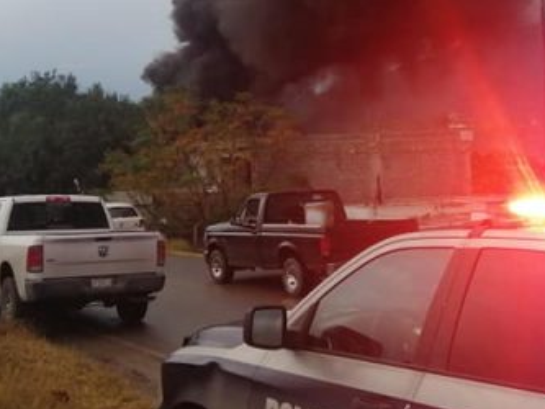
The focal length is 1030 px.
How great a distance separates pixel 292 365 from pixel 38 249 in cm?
777

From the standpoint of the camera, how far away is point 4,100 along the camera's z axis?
4520cm

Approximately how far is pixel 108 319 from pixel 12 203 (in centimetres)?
191

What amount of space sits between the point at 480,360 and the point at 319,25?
33695 mm

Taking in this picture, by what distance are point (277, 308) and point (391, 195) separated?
25.9 meters

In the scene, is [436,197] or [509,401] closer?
[509,401]

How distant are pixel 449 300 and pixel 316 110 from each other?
112 ft

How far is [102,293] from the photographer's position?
11.6 meters

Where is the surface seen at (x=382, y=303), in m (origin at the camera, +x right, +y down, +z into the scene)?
(0.40, 0.36, 3.76)

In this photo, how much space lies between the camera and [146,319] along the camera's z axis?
42.2 ft

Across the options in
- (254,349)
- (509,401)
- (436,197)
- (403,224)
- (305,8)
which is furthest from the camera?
(305,8)

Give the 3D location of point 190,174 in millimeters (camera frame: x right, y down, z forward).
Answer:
(-2200, -824, 27742)

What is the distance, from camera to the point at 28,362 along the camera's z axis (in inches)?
344

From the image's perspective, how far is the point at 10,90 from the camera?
4539 centimetres

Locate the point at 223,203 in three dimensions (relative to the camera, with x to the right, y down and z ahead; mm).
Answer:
(-1301, -29, 27406)

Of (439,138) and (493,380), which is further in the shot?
(439,138)

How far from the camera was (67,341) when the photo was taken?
11.2 m

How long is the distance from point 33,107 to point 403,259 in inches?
1653

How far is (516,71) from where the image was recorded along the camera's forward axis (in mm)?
38747

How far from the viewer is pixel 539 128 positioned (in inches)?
1232

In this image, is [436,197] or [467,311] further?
[436,197]

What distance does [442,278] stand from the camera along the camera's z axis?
339 centimetres

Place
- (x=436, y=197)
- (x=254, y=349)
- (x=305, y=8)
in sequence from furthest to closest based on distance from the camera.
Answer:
(x=305, y=8)
(x=436, y=197)
(x=254, y=349)
